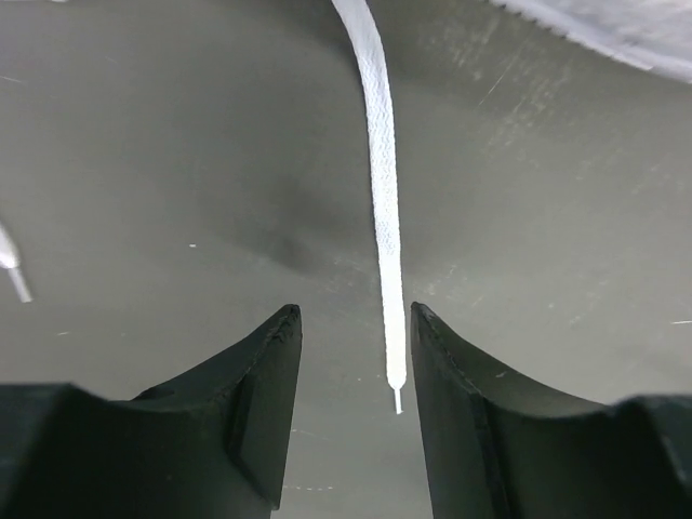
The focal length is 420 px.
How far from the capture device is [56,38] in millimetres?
125

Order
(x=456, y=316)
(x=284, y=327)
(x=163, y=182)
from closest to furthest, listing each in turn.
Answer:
1. (x=284, y=327)
2. (x=163, y=182)
3. (x=456, y=316)

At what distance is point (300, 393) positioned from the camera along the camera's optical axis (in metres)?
0.199

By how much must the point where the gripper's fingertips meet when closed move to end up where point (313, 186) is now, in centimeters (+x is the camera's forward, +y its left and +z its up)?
(-0.4, 1.4, 4.4)

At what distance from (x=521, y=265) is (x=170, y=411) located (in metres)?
0.138

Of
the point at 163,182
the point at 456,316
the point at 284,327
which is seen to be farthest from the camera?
the point at 456,316

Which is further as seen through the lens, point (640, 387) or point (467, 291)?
point (640, 387)

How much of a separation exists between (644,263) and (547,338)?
1.81 inches

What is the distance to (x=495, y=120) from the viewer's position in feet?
0.427

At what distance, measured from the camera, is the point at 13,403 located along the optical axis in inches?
1.33

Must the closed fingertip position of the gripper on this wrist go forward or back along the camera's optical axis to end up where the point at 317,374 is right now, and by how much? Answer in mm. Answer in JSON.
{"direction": "forward", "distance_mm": 43}

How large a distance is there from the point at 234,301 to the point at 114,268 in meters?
0.049

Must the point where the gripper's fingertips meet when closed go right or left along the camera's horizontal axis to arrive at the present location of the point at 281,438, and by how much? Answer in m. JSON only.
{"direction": "left", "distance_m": 0.020}

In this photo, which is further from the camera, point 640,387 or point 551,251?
point 640,387

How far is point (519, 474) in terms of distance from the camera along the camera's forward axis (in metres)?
0.056

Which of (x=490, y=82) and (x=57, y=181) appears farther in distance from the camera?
(x=57, y=181)

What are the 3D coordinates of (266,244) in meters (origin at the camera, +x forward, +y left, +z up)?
(0.158, 0.032, 0.006)

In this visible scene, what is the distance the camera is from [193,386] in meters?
0.077

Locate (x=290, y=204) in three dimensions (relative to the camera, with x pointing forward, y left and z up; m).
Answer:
(0.149, 0.022, 0.019)

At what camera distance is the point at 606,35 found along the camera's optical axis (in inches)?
4.56

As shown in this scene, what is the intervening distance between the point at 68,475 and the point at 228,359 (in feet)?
0.191

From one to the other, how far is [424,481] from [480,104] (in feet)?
0.650

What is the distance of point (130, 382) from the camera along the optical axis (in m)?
0.202

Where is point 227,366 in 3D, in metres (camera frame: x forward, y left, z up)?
(0.090, 0.027, -0.023)

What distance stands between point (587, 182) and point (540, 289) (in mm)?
44

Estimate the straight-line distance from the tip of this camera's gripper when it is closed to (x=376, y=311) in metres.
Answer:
0.024

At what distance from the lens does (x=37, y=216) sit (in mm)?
157
